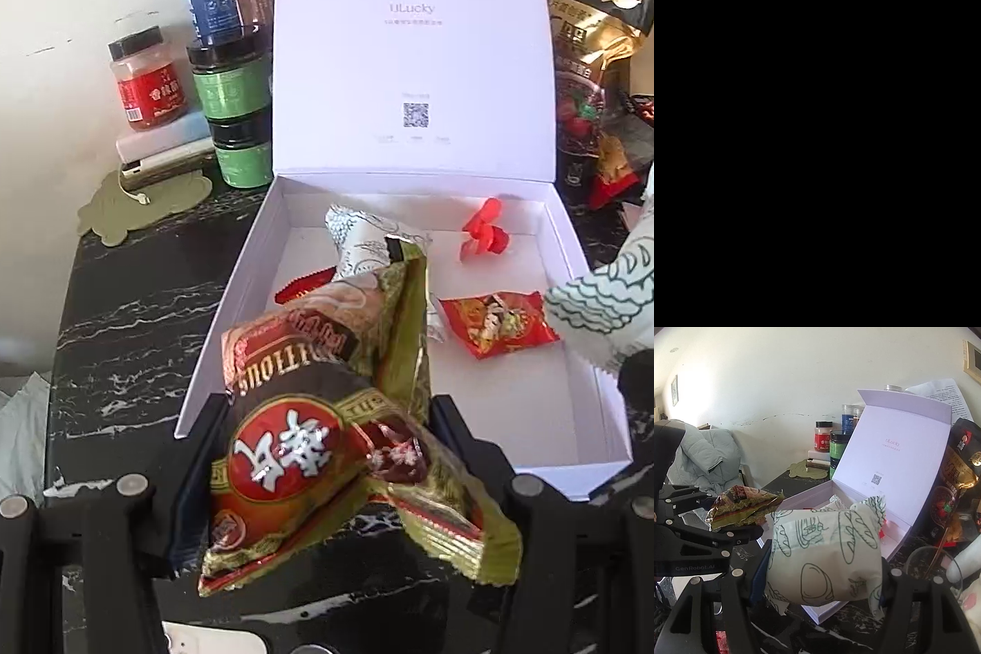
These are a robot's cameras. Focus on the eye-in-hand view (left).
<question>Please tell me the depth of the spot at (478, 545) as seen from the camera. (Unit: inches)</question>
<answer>Roughly 2.5 inches from the viewpoint.</answer>
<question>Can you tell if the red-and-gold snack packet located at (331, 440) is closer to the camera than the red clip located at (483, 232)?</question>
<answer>Yes.</answer>
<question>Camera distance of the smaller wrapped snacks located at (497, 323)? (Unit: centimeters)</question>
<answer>I'd say 24.7 centimeters.</answer>
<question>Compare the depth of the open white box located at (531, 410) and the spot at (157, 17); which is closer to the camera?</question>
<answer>The open white box located at (531, 410), by the look of it.</answer>
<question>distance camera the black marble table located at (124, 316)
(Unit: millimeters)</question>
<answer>Its depth is about 325 millimeters.</answer>
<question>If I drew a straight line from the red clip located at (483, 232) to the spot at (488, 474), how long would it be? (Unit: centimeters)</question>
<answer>The distance is about 25.2 centimeters.</answer>
